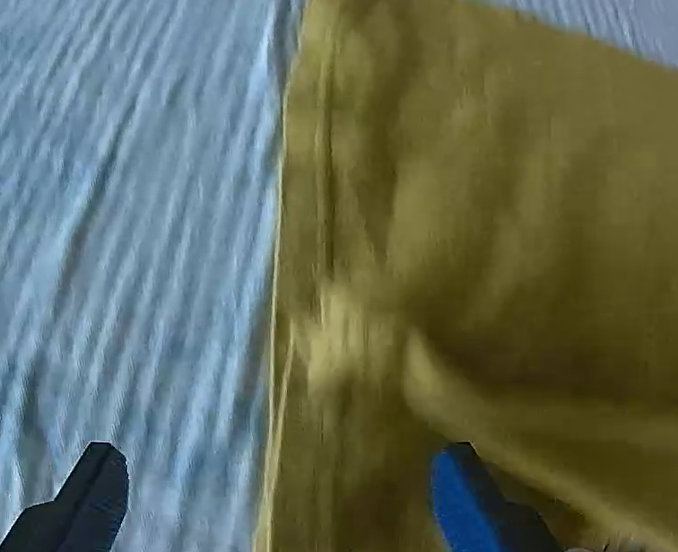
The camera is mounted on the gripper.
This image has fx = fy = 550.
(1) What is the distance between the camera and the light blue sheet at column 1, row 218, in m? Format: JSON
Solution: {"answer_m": 0.177}
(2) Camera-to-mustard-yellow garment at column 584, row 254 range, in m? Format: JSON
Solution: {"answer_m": 0.194}
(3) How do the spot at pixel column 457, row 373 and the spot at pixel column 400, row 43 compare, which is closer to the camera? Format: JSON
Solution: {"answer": "spot at pixel column 457, row 373"}
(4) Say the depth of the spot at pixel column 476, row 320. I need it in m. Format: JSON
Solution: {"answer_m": 0.179}
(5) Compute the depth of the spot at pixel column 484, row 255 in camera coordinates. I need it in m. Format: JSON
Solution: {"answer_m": 0.188}
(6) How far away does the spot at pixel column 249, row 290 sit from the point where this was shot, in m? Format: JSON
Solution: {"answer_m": 0.179}
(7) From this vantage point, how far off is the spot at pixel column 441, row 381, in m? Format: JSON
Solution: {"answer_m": 0.162}
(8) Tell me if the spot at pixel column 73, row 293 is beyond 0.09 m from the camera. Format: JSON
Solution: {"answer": true}
